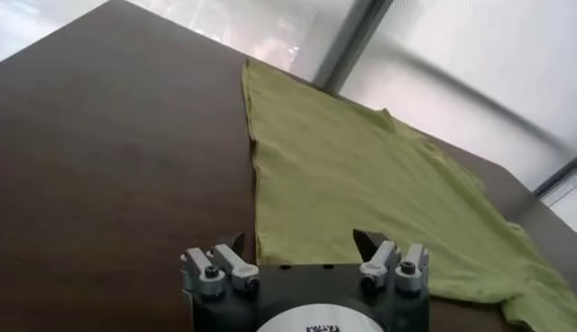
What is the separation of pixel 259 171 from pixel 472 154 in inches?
28.82

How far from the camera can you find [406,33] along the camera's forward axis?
0.840 meters

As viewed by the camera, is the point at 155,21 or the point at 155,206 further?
the point at 155,21

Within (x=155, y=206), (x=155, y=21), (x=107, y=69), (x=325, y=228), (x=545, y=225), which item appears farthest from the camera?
(x=545, y=225)

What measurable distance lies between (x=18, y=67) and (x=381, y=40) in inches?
31.93

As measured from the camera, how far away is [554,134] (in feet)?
3.737

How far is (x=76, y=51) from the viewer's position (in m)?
0.361

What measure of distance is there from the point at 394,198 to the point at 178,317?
13.07 inches

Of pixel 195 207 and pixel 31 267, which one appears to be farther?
pixel 195 207

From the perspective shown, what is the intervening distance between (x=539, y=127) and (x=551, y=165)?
10.03 inches

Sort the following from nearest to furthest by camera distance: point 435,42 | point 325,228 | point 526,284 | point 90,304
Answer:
point 90,304 < point 325,228 < point 526,284 < point 435,42

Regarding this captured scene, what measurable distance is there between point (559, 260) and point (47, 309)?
0.747m

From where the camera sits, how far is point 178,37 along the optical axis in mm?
537

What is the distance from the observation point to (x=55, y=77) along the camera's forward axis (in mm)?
309

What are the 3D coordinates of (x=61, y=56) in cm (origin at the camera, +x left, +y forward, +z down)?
(26.4, 34.0, -12.8)

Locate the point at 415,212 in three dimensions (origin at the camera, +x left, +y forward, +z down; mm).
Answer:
(-182, 429, 66)

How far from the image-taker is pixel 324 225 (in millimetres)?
319

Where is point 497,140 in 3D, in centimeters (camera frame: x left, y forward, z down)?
(-79.7, 112.8, -10.3)

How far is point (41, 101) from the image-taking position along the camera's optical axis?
10.82 inches

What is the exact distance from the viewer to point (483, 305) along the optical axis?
0.344 m

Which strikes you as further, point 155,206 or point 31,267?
point 155,206

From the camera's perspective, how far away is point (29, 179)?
21.4 cm

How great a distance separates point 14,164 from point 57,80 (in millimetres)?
130
